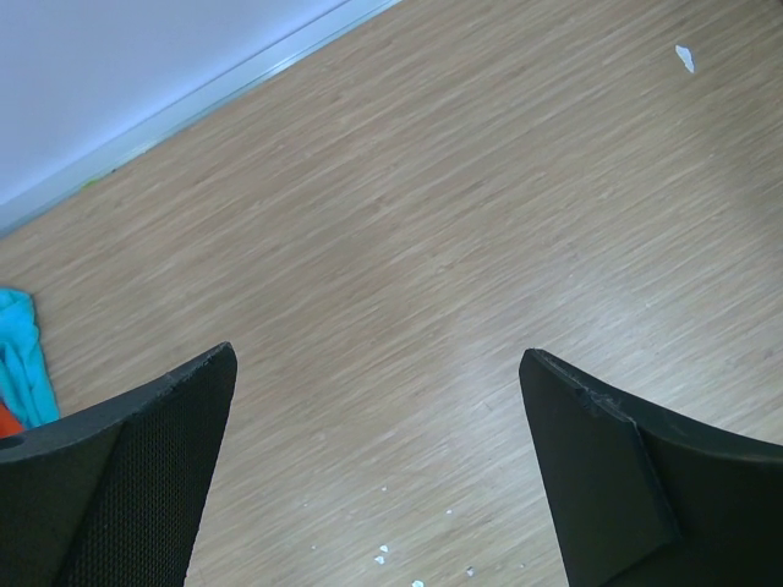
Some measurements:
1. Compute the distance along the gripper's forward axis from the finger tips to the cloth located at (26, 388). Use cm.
13.4 centimeters
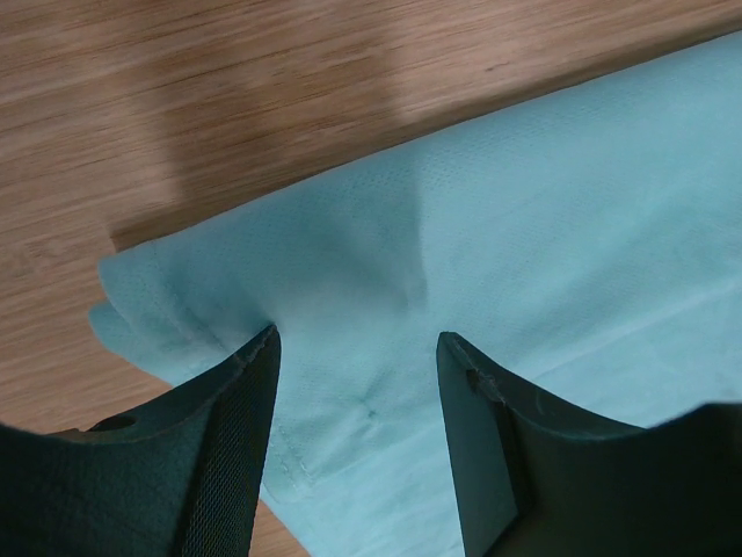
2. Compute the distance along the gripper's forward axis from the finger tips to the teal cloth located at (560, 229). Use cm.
3.1 centimeters
